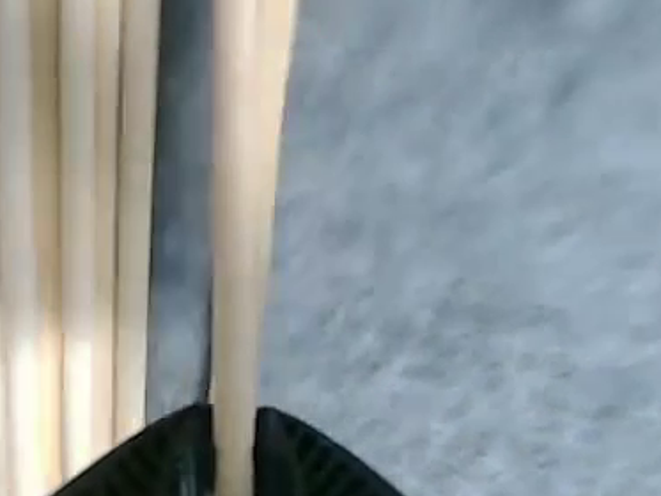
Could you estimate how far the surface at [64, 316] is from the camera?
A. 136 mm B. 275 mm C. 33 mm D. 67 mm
A
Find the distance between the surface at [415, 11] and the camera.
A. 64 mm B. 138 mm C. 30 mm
B
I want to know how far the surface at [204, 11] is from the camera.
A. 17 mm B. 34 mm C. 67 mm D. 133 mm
D
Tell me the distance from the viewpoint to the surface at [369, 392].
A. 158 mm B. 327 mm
A
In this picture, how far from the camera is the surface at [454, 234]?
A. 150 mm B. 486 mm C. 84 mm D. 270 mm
A
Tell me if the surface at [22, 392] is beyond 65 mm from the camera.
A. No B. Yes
B
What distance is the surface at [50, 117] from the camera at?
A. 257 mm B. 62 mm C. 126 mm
C
